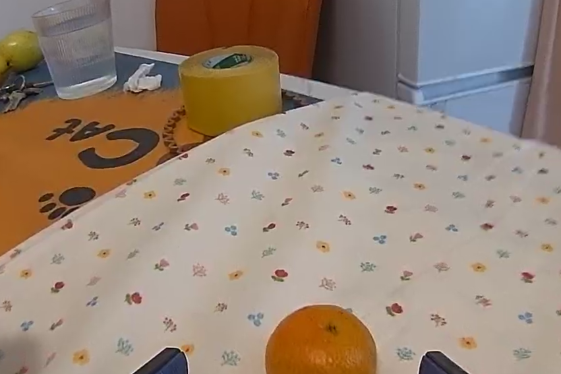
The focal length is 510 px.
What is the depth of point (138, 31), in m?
1.072
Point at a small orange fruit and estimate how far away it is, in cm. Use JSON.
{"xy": [319, 353], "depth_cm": 17.1}
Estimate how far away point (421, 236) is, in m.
0.265
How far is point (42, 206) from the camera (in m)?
0.317
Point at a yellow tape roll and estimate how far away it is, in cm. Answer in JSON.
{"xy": [228, 85], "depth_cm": 35.6}
